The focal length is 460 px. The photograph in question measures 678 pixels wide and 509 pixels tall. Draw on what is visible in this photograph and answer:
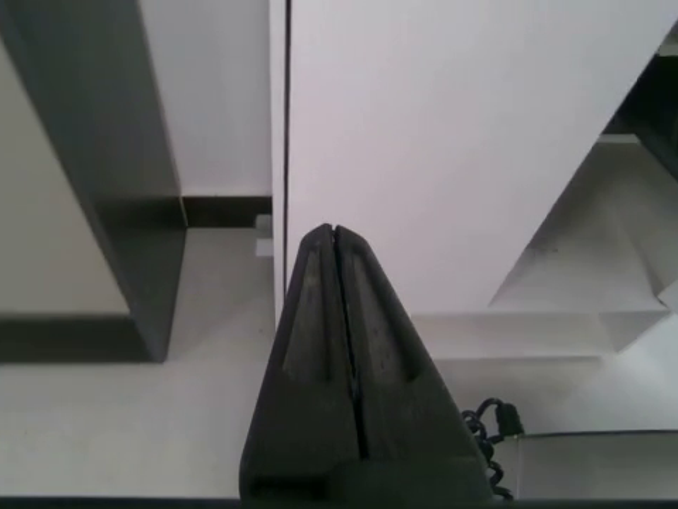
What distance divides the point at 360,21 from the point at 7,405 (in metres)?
0.565

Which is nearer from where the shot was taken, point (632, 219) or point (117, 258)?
point (117, 258)

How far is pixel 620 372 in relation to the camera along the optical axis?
24.79 inches

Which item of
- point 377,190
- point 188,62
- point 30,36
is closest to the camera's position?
point 30,36

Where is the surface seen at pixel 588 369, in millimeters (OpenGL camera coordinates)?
(322, -150, -628)

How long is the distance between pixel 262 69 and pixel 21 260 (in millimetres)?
323

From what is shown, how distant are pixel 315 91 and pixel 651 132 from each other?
29.4 cm

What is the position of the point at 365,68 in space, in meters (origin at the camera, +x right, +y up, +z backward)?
(0.015, 0.109, -0.276)

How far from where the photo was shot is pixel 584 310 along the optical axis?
52.2 centimetres

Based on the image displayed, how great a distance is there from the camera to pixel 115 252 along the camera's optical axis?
0.394 m

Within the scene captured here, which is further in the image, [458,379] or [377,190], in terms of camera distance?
[458,379]

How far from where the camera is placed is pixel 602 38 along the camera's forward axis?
10.97 inches

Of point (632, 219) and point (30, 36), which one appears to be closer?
point (30, 36)

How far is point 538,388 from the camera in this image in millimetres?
604

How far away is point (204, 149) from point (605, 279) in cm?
50.8

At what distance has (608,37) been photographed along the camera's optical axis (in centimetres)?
27.8

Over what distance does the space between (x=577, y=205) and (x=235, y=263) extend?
1.526 ft

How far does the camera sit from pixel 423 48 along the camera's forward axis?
0.270m

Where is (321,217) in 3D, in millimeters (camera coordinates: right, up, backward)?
(-15, 30, -371)

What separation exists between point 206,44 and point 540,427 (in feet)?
1.932

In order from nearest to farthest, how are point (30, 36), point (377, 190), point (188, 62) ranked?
point (30, 36)
point (377, 190)
point (188, 62)

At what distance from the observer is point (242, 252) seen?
2.262 feet

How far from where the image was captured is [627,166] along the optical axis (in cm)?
59.1
